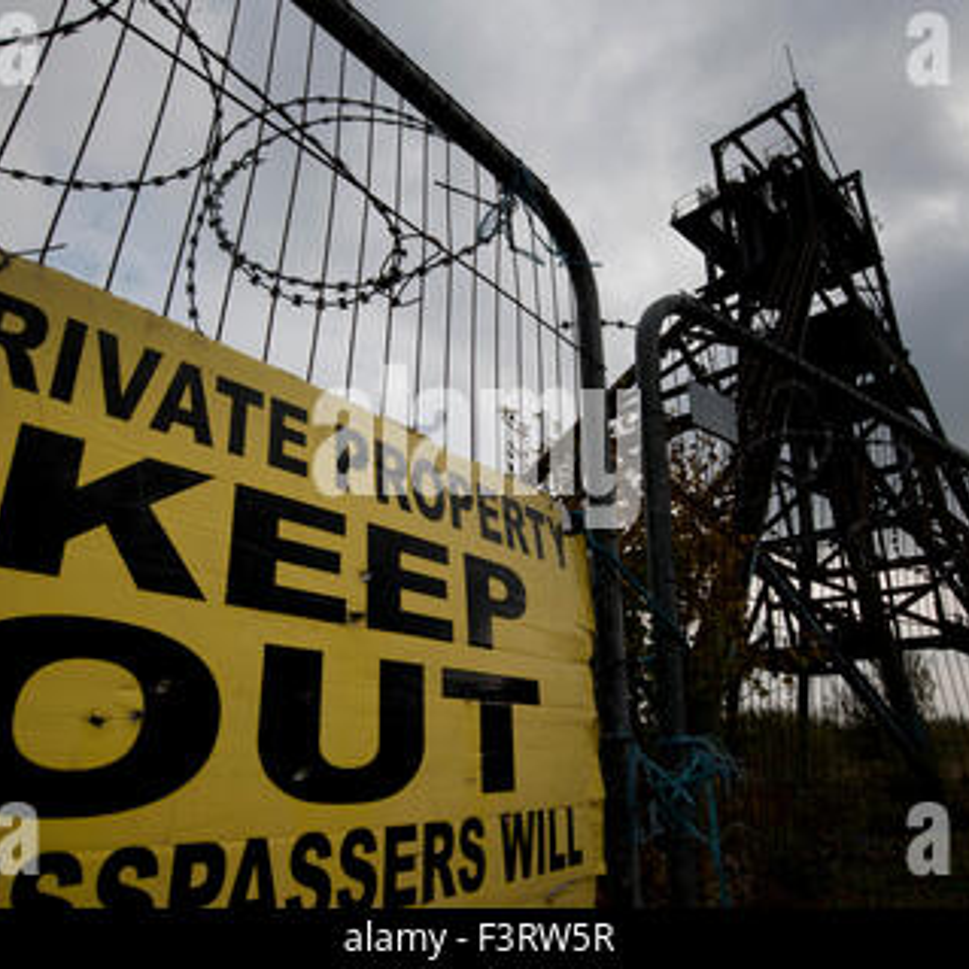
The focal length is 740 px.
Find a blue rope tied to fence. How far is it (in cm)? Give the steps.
Position in the image: (688, 794)
Edges: (675, 736), (727, 906)
Size in pixels = √((727 − 675)² + (906 − 736)²) = 178 px
Actual size ≈ 33.0 cm
Depth = focal length × actual size / size in pixels = 740 × 33.0 / 178 = 137.2 cm
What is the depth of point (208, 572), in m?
1.040
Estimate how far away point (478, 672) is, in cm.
129.5
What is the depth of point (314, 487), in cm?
118.2
